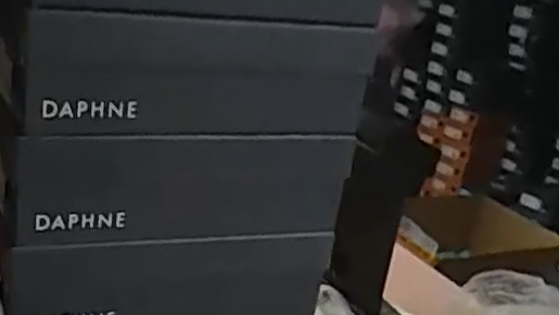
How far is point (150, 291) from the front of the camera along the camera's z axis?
2.187 ft

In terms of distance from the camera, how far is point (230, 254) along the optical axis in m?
0.693

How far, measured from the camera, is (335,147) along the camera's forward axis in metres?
0.697

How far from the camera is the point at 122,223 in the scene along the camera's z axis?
2.064ft

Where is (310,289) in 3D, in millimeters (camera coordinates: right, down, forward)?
(30, 127, 745)

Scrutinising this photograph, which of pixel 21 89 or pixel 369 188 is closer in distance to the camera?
pixel 21 89

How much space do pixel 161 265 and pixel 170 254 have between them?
0.042 feet

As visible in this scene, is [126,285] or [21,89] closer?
[21,89]

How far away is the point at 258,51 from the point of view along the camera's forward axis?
62.7 cm

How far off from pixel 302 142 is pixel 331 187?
5.4 centimetres

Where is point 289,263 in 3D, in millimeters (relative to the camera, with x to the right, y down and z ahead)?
(9, 99, 723)

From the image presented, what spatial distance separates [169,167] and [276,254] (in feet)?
0.472

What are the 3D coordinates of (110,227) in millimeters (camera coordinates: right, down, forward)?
(-139, 57, 623)

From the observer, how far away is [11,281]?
596 millimetres

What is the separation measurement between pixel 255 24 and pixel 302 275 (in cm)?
25.1

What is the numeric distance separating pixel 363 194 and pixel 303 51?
978 mm

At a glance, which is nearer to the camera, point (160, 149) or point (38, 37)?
point (38, 37)

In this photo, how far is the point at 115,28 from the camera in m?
0.545

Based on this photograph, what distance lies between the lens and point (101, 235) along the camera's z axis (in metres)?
0.623

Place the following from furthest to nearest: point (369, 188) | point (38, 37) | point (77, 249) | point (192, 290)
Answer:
point (369, 188) > point (192, 290) > point (77, 249) > point (38, 37)

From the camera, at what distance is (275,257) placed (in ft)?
2.342

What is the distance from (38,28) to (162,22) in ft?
0.297

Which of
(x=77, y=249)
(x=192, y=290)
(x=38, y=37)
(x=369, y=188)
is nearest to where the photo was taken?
(x=38, y=37)
